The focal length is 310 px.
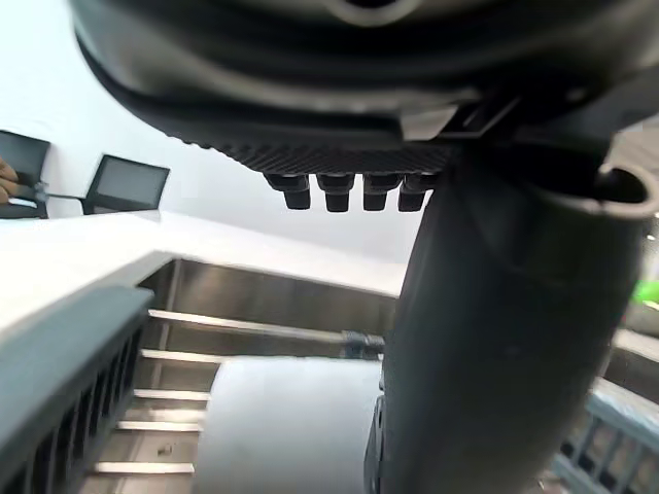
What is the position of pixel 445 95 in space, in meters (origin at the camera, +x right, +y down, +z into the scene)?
(0.014, -0.024, 0.044)

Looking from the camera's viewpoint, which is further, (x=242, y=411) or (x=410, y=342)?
(x=242, y=411)

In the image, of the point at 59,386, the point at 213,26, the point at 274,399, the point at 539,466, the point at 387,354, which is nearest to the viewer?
the point at 213,26

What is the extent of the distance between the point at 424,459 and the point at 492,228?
0.051 m

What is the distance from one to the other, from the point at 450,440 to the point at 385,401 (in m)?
0.023

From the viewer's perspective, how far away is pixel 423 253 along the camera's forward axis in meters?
0.062

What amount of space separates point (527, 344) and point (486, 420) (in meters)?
0.018

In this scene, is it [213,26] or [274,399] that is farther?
[274,399]

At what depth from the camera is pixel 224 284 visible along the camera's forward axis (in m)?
0.365

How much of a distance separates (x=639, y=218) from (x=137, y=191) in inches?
81.53

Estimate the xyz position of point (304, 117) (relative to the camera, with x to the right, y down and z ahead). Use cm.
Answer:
(-0.6, -2.3, 4.8)

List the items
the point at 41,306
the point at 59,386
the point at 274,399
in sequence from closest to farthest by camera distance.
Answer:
the point at 59,386 < the point at 274,399 < the point at 41,306

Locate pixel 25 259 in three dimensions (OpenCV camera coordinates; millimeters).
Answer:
(-277, -2, 260)

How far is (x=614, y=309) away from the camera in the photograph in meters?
0.044

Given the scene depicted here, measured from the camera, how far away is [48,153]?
1.590 m

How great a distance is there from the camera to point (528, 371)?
1.96 inches

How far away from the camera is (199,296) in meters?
0.354

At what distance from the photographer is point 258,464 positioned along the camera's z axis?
11.9cm

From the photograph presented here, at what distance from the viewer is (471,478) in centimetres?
6.2

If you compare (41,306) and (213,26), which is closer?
(213,26)

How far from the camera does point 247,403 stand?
13.5cm

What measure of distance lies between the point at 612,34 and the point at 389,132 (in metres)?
0.029

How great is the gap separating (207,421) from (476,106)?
142mm
